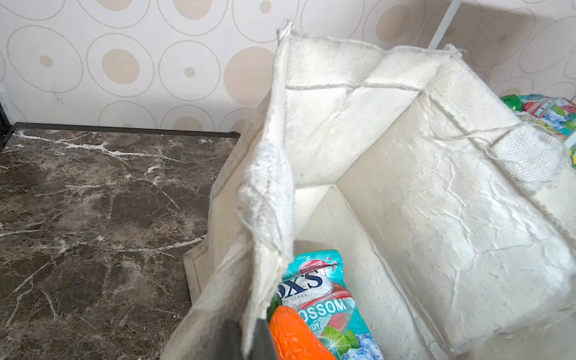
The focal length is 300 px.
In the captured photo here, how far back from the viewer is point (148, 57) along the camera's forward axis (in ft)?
1.490

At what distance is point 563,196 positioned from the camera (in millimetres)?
216

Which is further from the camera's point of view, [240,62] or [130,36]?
[240,62]

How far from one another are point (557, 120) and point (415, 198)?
12.18 inches

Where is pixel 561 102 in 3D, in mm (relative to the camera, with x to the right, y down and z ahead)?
(374, -103, 478)

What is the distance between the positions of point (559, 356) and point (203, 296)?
23.9cm

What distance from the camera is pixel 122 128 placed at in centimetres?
49.5

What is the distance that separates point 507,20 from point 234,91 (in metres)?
0.493

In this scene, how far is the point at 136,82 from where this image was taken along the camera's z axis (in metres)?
0.476

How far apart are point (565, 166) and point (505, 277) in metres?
0.077

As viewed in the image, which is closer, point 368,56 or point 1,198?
point 368,56

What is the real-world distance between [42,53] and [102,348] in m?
0.409

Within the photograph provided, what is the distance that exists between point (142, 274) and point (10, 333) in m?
0.134

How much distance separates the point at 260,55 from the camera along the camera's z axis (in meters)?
0.505

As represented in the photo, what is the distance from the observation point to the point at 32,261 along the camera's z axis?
317 millimetres

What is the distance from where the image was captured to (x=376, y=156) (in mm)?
287

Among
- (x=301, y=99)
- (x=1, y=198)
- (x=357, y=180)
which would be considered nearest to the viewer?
(x=301, y=99)

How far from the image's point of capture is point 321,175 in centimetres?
29.4

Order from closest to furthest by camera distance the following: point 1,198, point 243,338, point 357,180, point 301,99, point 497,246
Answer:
point 243,338, point 301,99, point 497,246, point 357,180, point 1,198

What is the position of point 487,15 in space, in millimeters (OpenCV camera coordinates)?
(337, -266, 565)

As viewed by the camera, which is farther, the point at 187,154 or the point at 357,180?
the point at 187,154

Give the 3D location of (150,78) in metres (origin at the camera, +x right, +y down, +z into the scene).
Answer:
(-0.238, -0.162, 0.478)

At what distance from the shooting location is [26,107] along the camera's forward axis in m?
0.449
